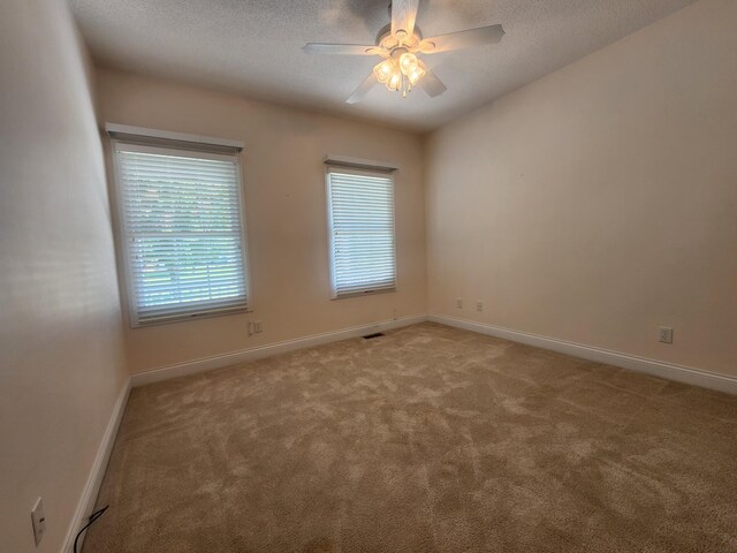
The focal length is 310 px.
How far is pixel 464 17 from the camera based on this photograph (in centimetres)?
215

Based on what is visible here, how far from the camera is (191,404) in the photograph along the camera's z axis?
7.55ft

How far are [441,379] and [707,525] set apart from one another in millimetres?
1540

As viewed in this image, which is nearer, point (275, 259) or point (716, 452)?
point (716, 452)

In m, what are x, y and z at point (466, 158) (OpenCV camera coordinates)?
(1.21, -1.45, 3.79)

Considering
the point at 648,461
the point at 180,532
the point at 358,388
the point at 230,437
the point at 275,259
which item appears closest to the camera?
the point at 180,532

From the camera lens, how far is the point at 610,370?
2.58 metres

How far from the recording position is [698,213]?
86.4 inches

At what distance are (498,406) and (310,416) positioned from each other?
1.28m

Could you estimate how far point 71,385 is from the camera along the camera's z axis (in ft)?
4.49

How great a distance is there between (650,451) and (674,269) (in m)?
1.47

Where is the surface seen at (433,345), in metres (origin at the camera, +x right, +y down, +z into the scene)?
(0.72, 0.76, 3.43)

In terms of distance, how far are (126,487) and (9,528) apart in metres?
0.83

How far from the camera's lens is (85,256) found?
1.71 m

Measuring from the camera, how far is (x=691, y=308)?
2.27 m

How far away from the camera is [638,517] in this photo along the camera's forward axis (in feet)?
4.00

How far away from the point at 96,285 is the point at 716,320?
4111mm

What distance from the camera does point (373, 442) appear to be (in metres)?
1.77

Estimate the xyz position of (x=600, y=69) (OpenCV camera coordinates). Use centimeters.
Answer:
(195, -173, 259)

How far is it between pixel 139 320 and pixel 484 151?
3896 millimetres

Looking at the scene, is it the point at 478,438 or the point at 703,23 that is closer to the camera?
the point at 478,438

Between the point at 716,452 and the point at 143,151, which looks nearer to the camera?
the point at 716,452

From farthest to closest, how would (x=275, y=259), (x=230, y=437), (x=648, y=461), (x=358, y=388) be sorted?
(x=275, y=259)
(x=358, y=388)
(x=230, y=437)
(x=648, y=461)
